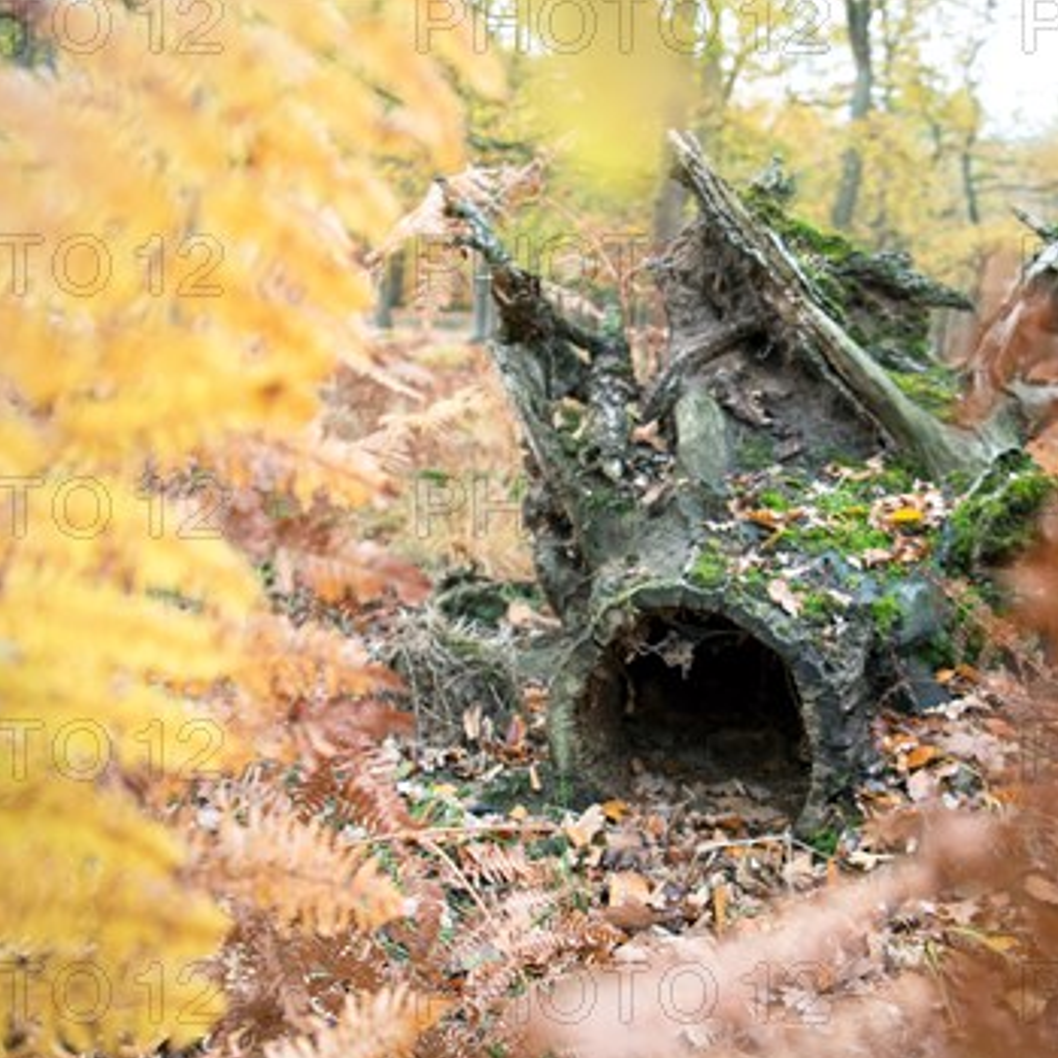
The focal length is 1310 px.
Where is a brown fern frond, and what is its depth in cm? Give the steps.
Pixel: (289, 868)
Edges: (198, 823), (398, 917)
Size in pixels = √((398 − 198)² + (917 − 823)²) = 221 px
True size ≈ 30.9 cm
Distance from the camera = focal length × true size ÷ size in pixels = 1310 × 30.9 ÷ 221 = 183.2 cm
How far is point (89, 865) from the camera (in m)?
1.669
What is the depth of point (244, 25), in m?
1.533
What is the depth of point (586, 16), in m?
1.383
